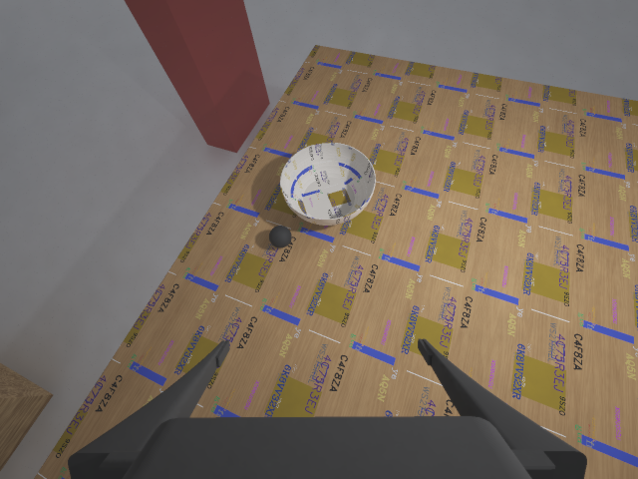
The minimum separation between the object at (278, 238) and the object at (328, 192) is 1.2 inches.
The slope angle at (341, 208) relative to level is 0 deg.
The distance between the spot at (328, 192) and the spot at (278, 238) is 6.2 inches.
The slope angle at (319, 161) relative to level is 60 deg.
